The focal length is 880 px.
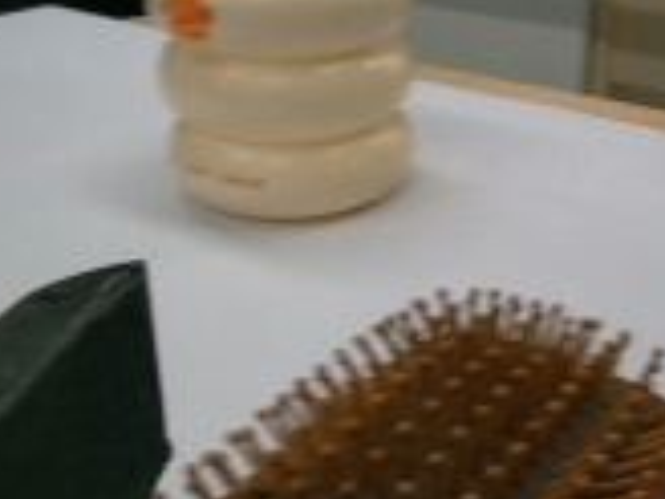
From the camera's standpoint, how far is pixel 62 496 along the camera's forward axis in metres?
0.081

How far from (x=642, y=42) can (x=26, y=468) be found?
1.570 metres

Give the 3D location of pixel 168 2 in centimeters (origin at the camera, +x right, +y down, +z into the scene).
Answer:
(-5.6, -8.8, 32.4)

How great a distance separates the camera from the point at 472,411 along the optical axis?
0.658 ft

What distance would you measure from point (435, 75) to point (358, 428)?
43.1 centimetres

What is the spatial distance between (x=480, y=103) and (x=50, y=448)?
1.429 feet

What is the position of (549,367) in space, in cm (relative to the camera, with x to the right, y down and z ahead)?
(5.5, 2.9, 21.6)

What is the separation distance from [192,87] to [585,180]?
173 millimetres

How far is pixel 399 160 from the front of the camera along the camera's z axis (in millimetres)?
367

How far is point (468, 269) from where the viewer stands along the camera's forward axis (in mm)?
315

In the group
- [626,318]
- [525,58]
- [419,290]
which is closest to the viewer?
[626,318]

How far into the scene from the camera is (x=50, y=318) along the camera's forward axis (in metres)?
0.089

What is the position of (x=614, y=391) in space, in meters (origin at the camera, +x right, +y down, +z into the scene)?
(0.071, 0.036, 0.213)

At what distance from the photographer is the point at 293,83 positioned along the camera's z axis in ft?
1.080

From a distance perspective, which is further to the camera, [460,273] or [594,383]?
[460,273]

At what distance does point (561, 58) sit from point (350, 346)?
1395 millimetres

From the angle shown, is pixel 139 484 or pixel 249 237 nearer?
pixel 139 484

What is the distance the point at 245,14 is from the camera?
31.6 centimetres

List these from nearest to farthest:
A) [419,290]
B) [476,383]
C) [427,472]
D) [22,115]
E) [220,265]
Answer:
[427,472] → [476,383] → [419,290] → [220,265] → [22,115]

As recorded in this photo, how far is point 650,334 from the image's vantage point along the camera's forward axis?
270 millimetres

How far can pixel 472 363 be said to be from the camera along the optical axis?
218mm

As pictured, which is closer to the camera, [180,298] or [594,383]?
[594,383]

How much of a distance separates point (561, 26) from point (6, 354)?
1.569 m
